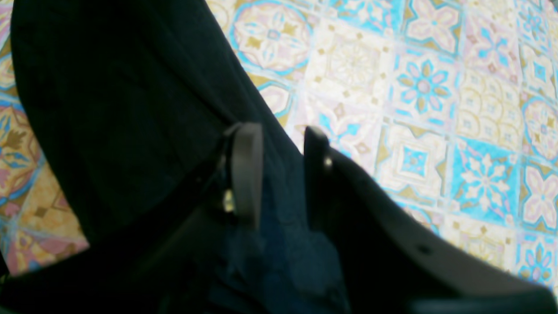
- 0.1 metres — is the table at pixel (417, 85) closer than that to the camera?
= No
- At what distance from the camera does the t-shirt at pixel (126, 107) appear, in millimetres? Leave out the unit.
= 204
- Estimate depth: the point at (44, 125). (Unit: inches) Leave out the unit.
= 7.4
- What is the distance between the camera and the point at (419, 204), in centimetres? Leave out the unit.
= 24.9
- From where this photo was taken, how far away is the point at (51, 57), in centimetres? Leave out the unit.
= 19.9
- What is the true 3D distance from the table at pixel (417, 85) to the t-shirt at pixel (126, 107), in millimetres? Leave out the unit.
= 293
